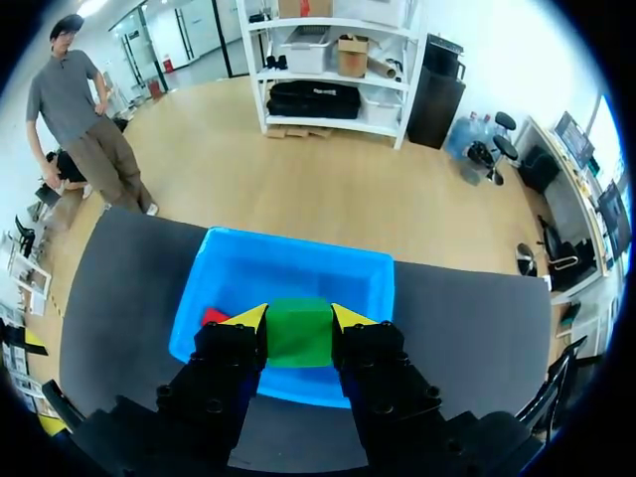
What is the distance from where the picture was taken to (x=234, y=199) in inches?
51.67

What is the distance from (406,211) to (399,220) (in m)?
0.09

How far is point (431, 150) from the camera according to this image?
150.3cm

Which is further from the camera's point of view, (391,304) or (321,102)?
(321,102)

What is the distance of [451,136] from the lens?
1398mm

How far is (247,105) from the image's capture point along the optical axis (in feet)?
6.41

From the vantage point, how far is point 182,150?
164.8 centimetres

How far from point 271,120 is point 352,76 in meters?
0.76

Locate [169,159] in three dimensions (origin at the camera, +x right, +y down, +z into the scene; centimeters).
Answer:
(-129.8, -68.4, 160.4)

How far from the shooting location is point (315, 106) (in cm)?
137.9

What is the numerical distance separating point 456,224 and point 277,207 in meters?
1.19

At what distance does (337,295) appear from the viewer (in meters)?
0.27

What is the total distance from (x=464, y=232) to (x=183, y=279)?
151.1 centimetres

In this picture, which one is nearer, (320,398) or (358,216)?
(320,398)

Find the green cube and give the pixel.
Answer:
(298, 334)

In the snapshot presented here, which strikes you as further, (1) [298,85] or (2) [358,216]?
(1) [298,85]

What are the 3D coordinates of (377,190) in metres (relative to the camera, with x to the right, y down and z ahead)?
(0.457, -0.268, 1.297)

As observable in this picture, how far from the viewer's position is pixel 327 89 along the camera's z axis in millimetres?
1397
